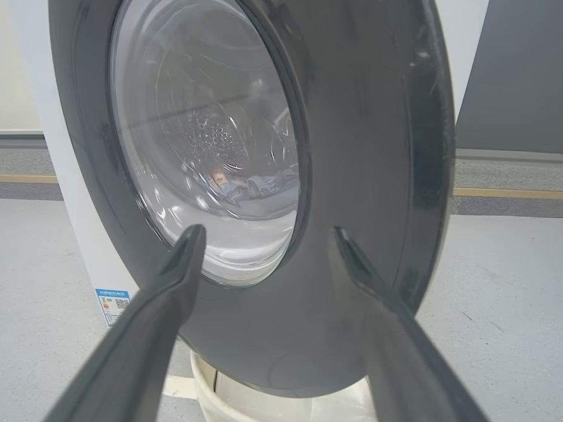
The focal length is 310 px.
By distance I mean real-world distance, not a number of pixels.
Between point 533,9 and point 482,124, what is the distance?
0.51 meters

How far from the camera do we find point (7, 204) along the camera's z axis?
130.9cm

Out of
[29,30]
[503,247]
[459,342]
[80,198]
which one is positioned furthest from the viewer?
[503,247]

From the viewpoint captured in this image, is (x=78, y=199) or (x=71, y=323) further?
(x=71, y=323)

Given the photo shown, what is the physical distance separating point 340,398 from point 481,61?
4.913 feet

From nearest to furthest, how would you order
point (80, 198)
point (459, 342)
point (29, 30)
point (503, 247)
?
1. point (29, 30)
2. point (80, 198)
3. point (459, 342)
4. point (503, 247)

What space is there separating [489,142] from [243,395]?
1718 mm

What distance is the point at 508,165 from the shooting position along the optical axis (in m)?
1.55

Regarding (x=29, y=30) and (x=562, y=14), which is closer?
(x=29, y=30)

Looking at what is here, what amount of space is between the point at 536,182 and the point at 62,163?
1738mm

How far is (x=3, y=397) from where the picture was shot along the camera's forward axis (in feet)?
1.87

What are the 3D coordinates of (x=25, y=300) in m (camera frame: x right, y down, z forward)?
(-0.713, 0.248, 0.811)

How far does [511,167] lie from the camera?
5.038ft

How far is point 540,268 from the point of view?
3.315 feet

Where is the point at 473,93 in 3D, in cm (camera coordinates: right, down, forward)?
(90.3, -55.2, 144.5)

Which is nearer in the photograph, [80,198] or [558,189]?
[80,198]

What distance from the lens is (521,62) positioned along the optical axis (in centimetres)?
139.5

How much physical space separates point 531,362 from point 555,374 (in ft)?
0.16

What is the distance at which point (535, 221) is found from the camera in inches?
51.20

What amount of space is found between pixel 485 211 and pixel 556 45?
83.4 centimetres

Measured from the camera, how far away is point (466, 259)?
1052 mm

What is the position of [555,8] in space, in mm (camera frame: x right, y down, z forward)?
(1176, -875, 1279)

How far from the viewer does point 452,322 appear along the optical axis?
31.46 inches
